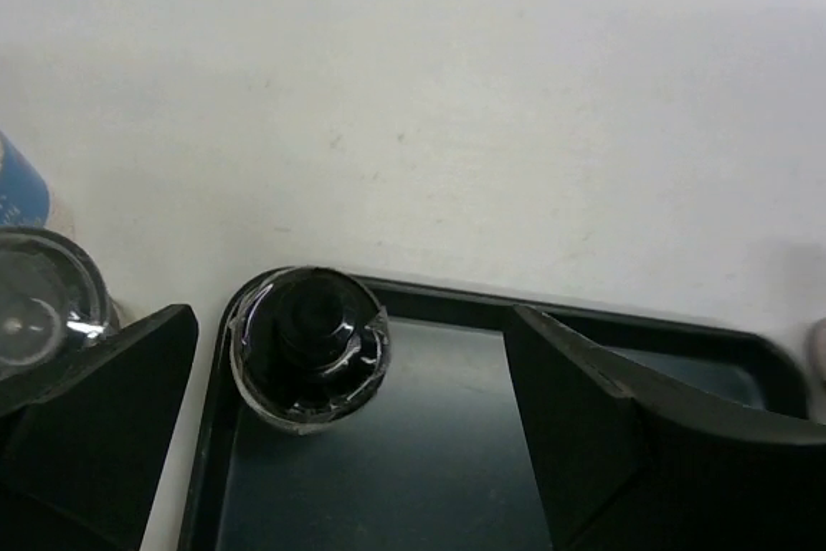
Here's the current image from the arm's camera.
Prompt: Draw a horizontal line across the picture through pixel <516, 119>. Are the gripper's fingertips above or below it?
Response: Below

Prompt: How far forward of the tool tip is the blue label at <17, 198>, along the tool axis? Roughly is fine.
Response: ~4 inches

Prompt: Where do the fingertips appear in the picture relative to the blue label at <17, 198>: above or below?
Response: Below

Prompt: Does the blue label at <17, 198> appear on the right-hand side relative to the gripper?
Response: Nope

